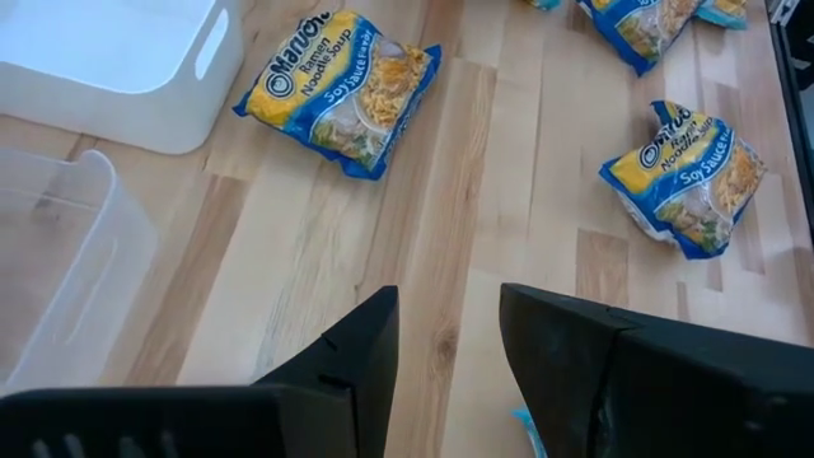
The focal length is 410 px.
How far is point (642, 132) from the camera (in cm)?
40.4
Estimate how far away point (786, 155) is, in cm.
42.3
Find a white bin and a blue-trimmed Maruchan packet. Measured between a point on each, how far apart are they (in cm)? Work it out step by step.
White bin: pixel (120, 65), depth ≈ 32.5 cm
Blue-trimmed Maruchan packet: pixel (344, 82), depth ≈ 32.2 cm
Gap across the image ≈ 18.0 cm
Depth gap = 32.5 - 32.2 = 0.3 cm
Distance = √(gap across the image² + depth gap²) = √(18.0² + 0.3²) = 18.0 cm
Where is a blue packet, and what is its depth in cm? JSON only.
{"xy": [640, 24], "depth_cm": 41.2}
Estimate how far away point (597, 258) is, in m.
0.340
